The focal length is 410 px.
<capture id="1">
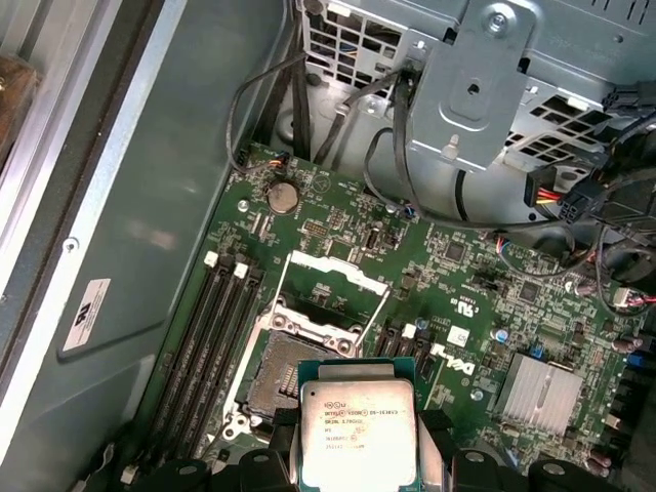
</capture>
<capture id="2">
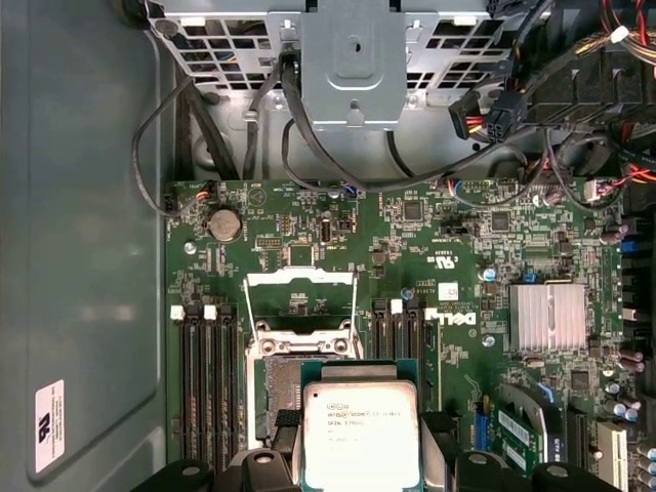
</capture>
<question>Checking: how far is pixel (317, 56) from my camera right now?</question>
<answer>Approx. 18.5 centimetres</answer>
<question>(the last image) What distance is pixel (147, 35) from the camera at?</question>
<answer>Approx. 24.4 centimetres</answer>
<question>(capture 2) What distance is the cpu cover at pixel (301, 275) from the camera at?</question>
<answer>Approx. 26.4 centimetres</answer>
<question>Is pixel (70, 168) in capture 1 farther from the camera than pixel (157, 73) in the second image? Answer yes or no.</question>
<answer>No</answer>
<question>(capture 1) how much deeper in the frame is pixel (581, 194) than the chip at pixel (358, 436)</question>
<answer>Approx. 4.9 centimetres</answer>
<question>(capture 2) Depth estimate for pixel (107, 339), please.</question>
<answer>Approx. 19.7 centimetres</answer>
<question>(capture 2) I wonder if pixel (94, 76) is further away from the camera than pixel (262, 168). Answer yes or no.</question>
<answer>No</answer>
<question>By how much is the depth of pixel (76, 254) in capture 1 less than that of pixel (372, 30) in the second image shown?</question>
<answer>5.9 centimetres</answer>
